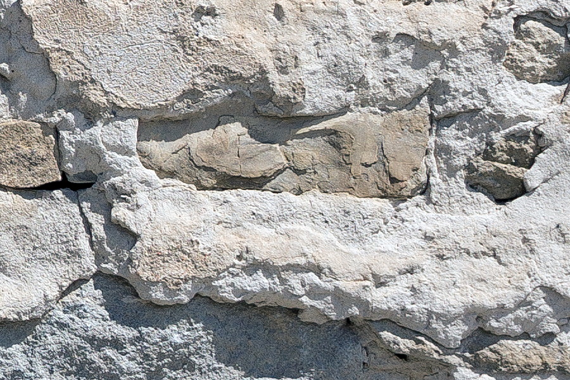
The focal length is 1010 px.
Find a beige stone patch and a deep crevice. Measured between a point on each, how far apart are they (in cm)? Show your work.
Beige stone patch: at (299, 155), depth ≈ 112.3 cm
Deep crevice: at (59, 185), depth ≈ 108.9 cm
Offset in the image plane ≈ 26.1 cm
Depth offset = 112.3 - 108.9 = 3.4 cm
Distance = √(offset in the image plane² + depth offset²) = √(26.1² + 3.4²) = 26.3 cm
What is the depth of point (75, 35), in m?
1.059
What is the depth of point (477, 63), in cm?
112.0
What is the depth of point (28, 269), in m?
1.076
